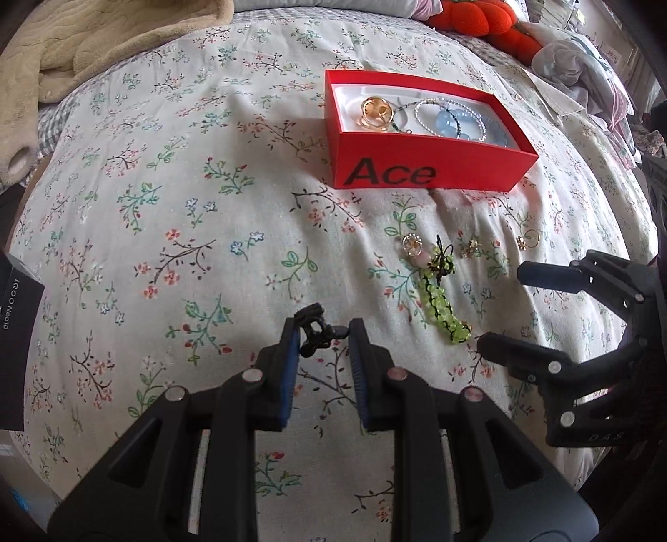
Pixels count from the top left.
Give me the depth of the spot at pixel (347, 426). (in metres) Its depth is about 0.119 m.
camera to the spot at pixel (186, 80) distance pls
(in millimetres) The depth is 279 mm.
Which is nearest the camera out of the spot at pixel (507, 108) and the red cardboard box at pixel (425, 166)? The red cardboard box at pixel (425, 166) is the nearer one.
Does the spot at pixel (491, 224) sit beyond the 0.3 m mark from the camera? No.
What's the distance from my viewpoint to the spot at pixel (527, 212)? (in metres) The spot at pixel (527, 212) sits about 0.189 m away.
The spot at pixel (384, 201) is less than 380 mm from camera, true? Yes.
